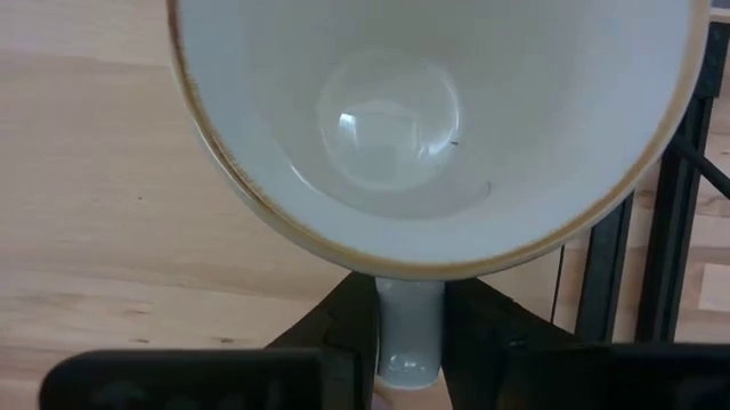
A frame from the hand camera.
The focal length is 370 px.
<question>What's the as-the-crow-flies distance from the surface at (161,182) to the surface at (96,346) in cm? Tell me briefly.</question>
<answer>About 16.4 cm.</answer>
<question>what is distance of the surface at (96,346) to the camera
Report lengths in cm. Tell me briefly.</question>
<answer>I'd say 33.7 cm.</answer>
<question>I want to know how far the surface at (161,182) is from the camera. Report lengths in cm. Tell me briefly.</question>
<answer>About 33.0 cm.</answer>
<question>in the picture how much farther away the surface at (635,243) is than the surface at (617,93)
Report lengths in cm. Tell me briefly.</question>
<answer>Depth difference is 25.5 cm.</answer>
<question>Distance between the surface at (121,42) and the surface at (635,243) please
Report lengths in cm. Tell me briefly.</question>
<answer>My estimate is 49.4 cm.</answer>
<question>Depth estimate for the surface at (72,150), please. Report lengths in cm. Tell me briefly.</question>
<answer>I'd say 32.6 cm.</answer>
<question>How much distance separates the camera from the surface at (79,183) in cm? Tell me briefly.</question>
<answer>32.8 cm, roughly.</answer>
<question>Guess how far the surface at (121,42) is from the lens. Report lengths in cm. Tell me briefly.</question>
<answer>I'd say 32.2 cm.</answer>
